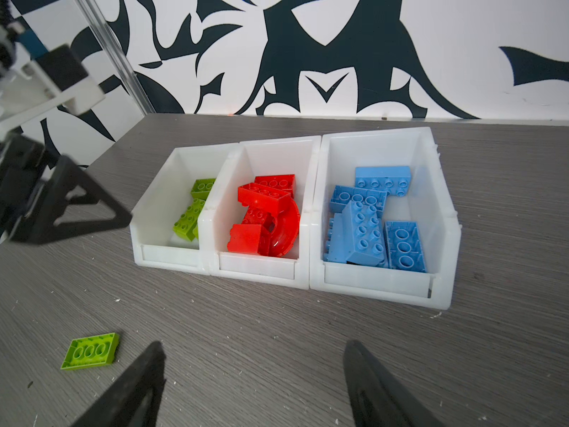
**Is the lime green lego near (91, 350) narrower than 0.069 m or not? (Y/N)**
Y

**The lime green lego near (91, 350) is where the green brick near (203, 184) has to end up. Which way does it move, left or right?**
Left

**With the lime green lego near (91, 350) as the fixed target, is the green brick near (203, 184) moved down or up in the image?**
Down

